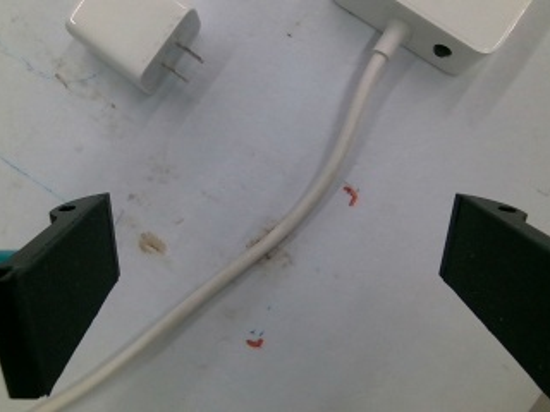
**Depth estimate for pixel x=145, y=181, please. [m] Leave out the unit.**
0.203

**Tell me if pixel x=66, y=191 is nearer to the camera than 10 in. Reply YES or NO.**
YES

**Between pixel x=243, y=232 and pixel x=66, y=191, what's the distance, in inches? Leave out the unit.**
4.0

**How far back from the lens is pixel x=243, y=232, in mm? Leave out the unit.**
205

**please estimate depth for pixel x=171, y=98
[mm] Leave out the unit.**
202

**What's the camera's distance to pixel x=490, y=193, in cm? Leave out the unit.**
20.9

